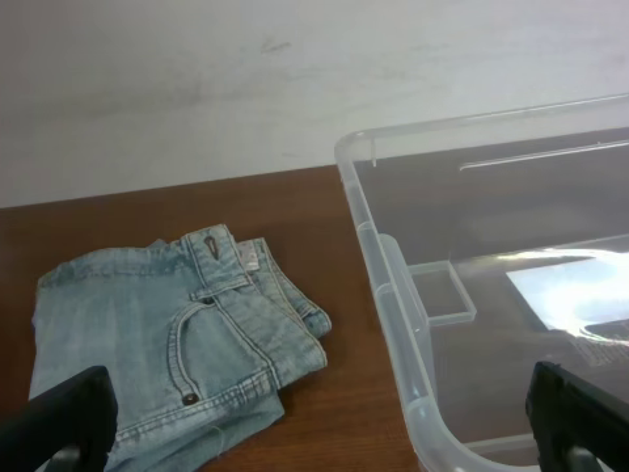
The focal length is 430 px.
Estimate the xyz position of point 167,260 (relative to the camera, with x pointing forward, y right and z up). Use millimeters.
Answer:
(394, -135, -22)

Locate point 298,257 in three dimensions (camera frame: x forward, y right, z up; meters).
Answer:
(0.442, -0.017, -0.022)

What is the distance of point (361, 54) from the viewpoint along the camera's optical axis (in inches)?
21.77

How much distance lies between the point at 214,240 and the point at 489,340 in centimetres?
25.3

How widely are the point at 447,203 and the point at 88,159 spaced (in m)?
0.52

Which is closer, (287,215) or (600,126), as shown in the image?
(600,126)

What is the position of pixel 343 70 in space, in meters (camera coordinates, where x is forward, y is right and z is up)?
(0.563, 0.039, 0.220)

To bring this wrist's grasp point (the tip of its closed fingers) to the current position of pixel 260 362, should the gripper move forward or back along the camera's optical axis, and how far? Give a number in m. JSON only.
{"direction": "forward", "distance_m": 0.188}

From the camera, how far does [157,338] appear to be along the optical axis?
32.3cm

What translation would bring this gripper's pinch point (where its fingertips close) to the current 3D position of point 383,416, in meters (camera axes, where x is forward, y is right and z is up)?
(0.181, 0.044, -0.084)

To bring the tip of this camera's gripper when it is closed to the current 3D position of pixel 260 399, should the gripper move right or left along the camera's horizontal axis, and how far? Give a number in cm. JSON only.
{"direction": "left", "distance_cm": 3.6}

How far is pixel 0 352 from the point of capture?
14.97 inches

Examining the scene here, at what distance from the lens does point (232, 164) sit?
630 mm

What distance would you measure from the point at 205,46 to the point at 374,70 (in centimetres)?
22.1

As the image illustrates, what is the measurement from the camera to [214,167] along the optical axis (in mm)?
631

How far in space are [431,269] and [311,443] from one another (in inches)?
7.47

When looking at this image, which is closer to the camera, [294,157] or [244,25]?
[244,25]

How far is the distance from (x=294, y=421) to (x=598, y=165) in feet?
1.06

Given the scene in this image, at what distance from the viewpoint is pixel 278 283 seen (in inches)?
15.10

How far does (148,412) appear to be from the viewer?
254 mm

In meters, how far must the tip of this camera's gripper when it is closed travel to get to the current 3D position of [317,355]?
0.20

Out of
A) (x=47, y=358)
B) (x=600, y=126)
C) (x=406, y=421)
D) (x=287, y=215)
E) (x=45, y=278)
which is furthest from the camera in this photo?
(x=287, y=215)

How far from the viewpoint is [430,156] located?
1.160 ft

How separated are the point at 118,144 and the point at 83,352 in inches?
15.08

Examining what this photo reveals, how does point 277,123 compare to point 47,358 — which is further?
point 277,123

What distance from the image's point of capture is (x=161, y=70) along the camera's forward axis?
560 millimetres

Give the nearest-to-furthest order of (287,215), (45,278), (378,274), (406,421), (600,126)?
(406,421), (378,274), (600,126), (45,278), (287,215)
